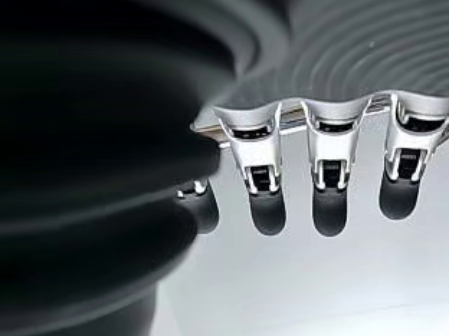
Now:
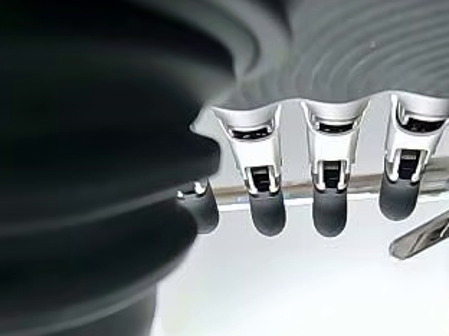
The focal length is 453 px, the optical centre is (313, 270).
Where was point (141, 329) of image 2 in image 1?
on the gripper
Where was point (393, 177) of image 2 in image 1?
on the gripper
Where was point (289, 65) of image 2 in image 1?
on the gripper
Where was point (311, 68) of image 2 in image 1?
on the gripper
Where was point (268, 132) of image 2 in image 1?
on the gripper
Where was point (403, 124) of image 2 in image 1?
on the gripper
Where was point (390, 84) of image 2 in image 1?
on the gripper
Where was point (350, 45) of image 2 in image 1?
on the gripper
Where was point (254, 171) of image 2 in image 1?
on the gripper
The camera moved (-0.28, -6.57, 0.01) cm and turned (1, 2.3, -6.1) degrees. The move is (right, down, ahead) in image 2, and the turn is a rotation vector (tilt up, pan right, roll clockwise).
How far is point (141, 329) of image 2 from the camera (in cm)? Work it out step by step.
In image 1: it moves with the camera, so can't triangulate
Estimated depth ≈ 6.3 cm
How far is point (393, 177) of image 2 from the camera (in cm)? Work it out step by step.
In image 1: it moves with the camera, so can't triangulate
Estimated depth ≈ 18.4 cm
